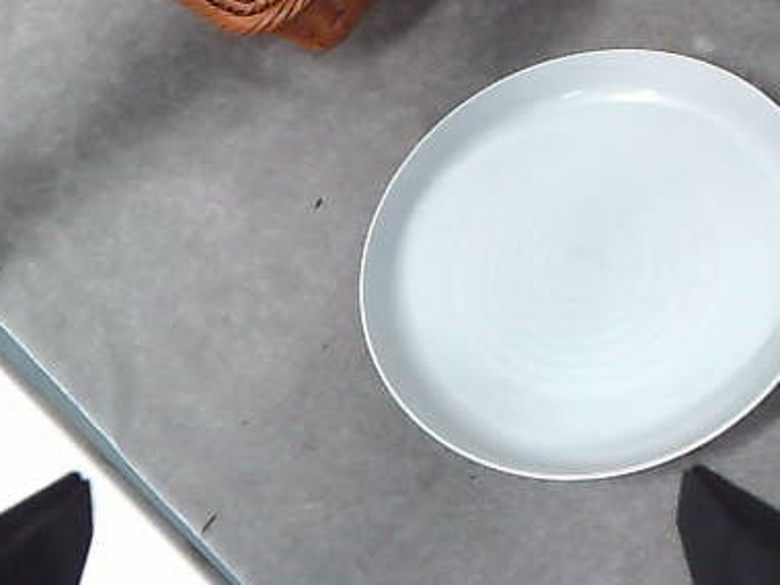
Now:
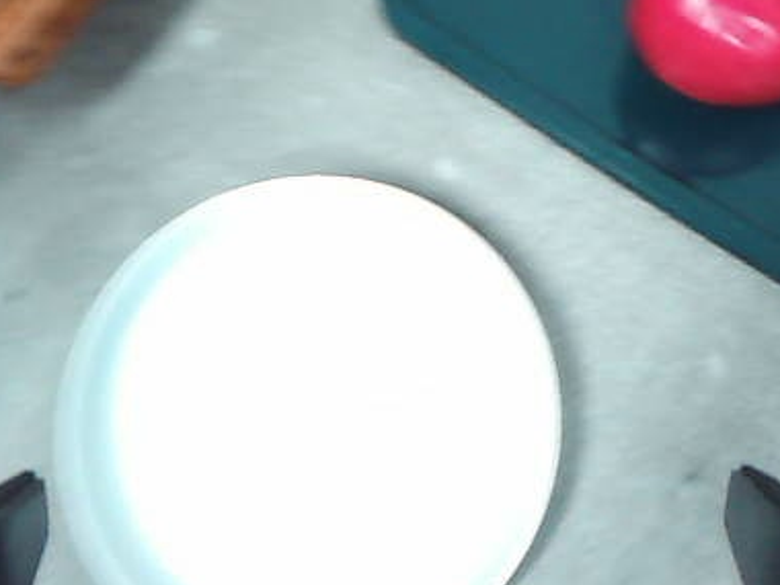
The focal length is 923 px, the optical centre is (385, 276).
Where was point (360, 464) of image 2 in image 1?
[631, 298]
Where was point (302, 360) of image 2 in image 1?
[571, 216]
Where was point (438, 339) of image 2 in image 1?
[703, 182]
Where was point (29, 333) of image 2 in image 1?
[331, 229]
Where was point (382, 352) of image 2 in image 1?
[648, 200]
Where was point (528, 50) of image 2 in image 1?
out of view
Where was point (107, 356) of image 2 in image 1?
[397, 229]
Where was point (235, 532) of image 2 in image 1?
[513, 367]
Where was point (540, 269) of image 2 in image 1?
out of view
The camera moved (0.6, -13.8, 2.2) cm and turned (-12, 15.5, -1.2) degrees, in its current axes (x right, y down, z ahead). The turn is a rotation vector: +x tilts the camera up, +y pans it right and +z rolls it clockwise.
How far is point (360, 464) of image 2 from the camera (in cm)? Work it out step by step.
Same point in image 1: (631, 298)
Lens distortion: small
Corrected for the turn = (631, 298) rotated by (12, -15.5, 1.2) degrees = (378, 107)
Parallax in y = 107 - 464 = -357 px
Pixels from centre = 107 - 276 = -169 px
Depth = (focal length * move down - pixels from centre * move ahead) / parallax = (923 * (-13.8) - (-169) * 2.2) / (-357) = (-12737.4 - (-371.8)) / (-357) = -12365.6 / (-357) = 34.6 cm
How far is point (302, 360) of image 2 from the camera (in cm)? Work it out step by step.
Same point in image 1: (571, 216)
Lens distortion: small
Corrected for the turn = (571, 216) rotated by (12, -15.5, 1.2) degrees = (323, 19)
Parallax in y = 19 - 360 = -341 px
Pixels from centre = 19 - 276 = -257 px
Depth = (focal length * move down - pixels from centre * move ahead) / parallax = (923 * (-13.8) - (-257) * 2.2) / (-341) = (-12737.4 - (-565.4)) / (-341) = -12172 / (-341) = 35.7 cm
